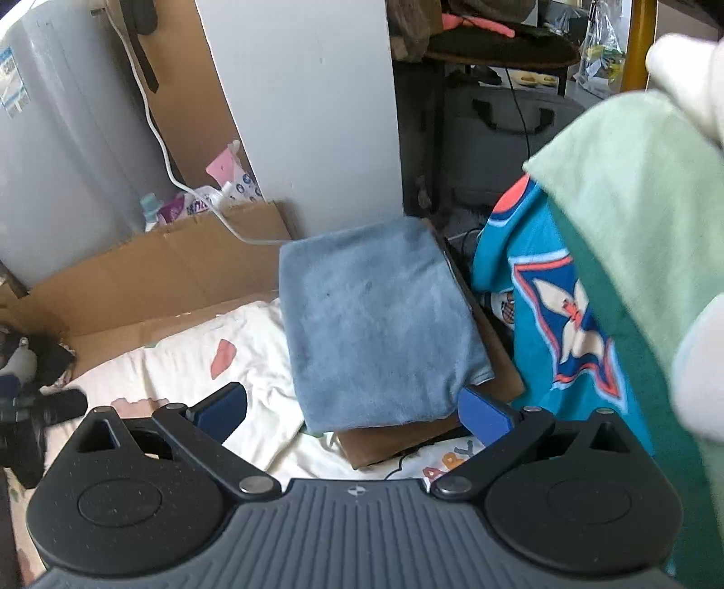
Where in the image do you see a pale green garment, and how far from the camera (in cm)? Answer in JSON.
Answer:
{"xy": [634, 190], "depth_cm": 17.9}

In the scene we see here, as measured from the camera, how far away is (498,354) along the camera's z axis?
0.45 m

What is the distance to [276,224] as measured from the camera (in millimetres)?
542

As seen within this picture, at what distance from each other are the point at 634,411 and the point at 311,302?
405mm

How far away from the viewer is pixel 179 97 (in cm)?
55.7

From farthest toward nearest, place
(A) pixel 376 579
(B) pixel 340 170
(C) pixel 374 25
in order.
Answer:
1. (B) pixel 340 170
2. (C) pixel 374 25
3. (A) pixel 376 579

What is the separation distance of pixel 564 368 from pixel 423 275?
0.23 meters

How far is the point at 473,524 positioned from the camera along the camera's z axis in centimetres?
4.6

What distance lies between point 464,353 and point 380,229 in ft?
0.73

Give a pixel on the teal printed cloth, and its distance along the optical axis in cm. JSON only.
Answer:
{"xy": [552, 317], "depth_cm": 34.3}

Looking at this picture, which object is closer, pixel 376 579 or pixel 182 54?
pixel 376 579

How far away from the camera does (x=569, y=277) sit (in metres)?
0.29

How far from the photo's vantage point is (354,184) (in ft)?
1.74

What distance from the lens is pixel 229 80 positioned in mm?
349

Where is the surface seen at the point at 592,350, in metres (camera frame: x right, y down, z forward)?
(0.235, 0.042, 0.284)

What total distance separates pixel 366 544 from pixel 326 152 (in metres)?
0.51

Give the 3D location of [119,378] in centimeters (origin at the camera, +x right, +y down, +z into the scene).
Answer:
(-52.5, 14.9, 58.6)

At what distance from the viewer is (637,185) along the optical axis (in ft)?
0.57

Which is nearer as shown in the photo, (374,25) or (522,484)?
(522,484)
